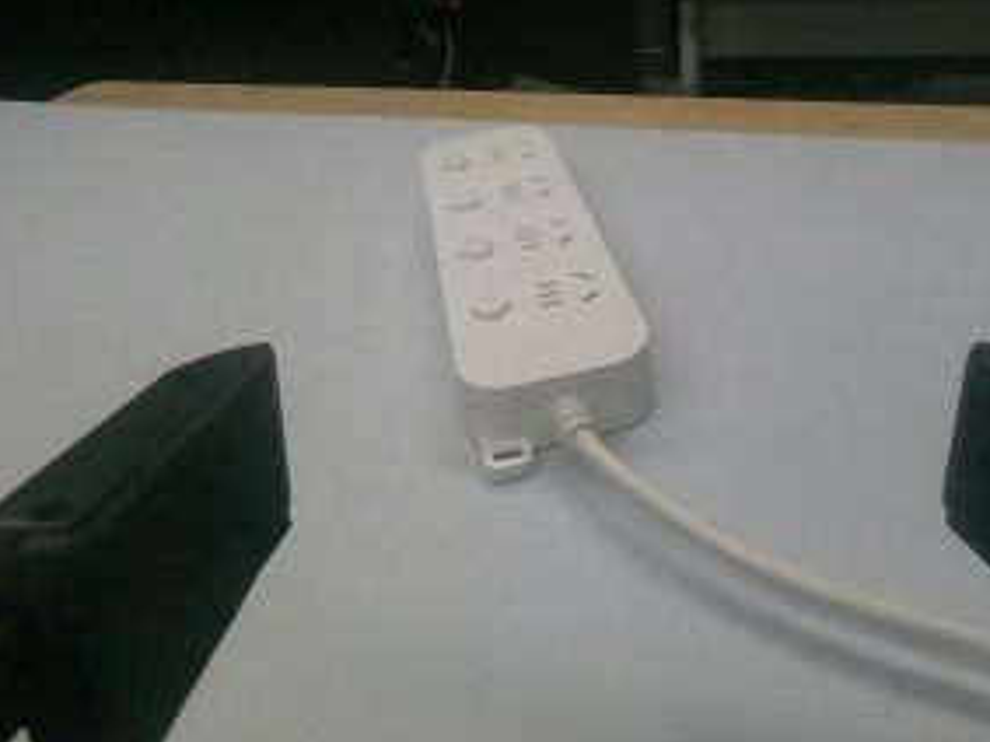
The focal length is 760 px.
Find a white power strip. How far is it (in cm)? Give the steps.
Location: (547, 330)
Endpoints: (448, 315), (623, 280)
Size in the image = √((623 - 448)² + (315 - 280)²) = 178 px
Physical size ≈ 6.6 cm
Distance from the camera = focal length · physical size / size in the image = 760 · 6.6 / 178 = 28.2 cm
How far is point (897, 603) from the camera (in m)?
0.192
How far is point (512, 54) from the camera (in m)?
2.153
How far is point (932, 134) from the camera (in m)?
0.454
